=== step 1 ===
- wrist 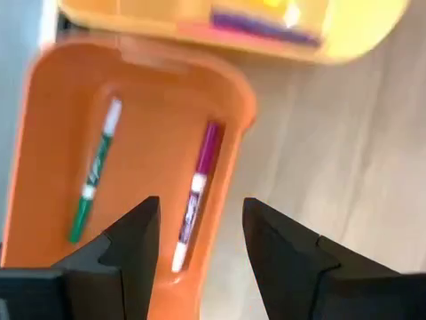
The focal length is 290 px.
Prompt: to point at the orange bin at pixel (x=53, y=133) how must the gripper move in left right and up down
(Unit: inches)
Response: 4 to the left, 0 up

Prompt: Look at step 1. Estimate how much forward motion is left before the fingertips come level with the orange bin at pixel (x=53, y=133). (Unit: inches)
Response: 4

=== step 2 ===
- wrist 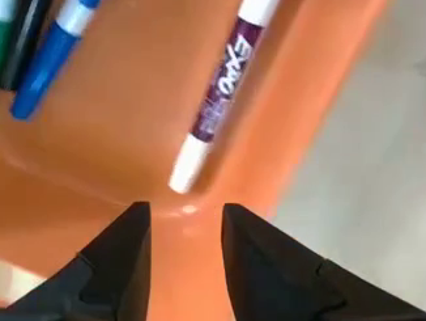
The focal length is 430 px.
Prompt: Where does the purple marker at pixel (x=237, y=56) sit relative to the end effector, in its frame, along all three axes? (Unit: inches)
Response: 1 to the right, 1 up, 2 forward

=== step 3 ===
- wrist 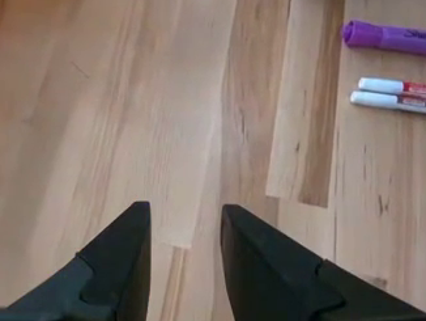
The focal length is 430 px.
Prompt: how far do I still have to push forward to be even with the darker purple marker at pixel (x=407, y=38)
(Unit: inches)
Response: 9

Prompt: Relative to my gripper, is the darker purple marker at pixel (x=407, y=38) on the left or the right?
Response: right

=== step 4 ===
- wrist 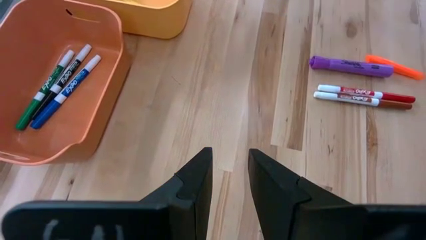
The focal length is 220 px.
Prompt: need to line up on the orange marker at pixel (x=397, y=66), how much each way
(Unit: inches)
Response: 11 to the right, 1 up

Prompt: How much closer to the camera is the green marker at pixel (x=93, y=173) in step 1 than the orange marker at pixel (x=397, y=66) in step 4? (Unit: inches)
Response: 3

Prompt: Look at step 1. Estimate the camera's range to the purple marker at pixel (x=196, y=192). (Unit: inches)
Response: 10

